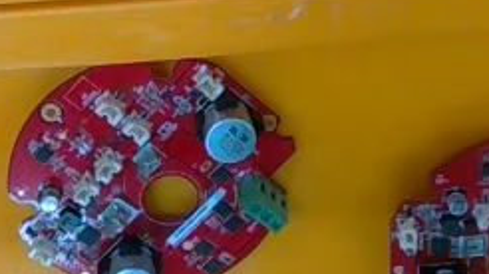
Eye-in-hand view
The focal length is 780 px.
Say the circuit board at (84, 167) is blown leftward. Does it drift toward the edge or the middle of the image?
the edge
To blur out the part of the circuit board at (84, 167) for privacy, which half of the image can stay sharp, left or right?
right
